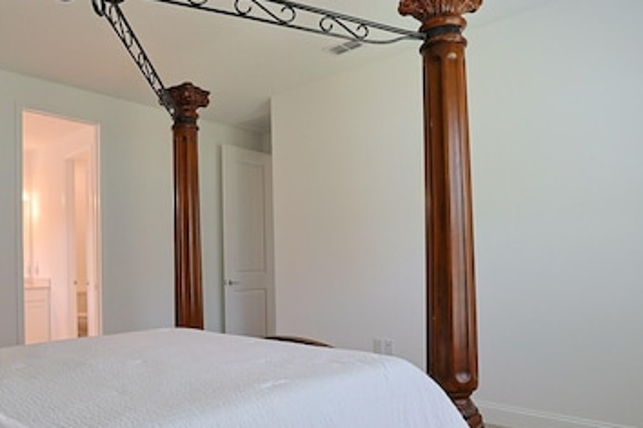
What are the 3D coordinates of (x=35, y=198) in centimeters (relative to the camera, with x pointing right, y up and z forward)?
(-345, 19, 553)

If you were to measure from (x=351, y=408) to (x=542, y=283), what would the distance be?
7.39ft

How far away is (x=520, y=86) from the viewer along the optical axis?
358 centimetres

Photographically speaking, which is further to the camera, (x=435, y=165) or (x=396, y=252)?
(x=396, y=252)

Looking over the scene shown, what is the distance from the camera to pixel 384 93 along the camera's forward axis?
409 centimetres

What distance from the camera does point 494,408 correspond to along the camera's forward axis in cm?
349

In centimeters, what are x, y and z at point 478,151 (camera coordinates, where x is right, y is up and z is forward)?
(102, 40, 368)

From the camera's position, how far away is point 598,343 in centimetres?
320

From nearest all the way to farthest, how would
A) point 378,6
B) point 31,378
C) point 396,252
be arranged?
point 31,378
point 378,6
point 396,252

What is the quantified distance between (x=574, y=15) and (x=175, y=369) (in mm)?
3139

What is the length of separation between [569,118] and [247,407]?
288cm

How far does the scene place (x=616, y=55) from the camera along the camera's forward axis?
3.27 m

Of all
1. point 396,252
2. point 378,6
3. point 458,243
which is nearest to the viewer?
point 458,243

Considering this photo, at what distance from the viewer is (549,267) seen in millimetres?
3381

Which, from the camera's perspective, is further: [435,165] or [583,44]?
[583,44]

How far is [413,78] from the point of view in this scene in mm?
3958

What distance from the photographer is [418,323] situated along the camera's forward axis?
3.78 metres

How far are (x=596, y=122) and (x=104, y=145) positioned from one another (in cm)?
361

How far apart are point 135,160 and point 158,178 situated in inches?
11.3

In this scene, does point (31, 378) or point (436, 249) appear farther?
point (436, 249)

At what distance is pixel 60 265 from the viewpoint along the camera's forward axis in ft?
16.3

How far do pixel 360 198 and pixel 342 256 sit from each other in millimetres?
500

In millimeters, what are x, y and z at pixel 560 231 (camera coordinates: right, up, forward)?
(1418, -128, 3365)
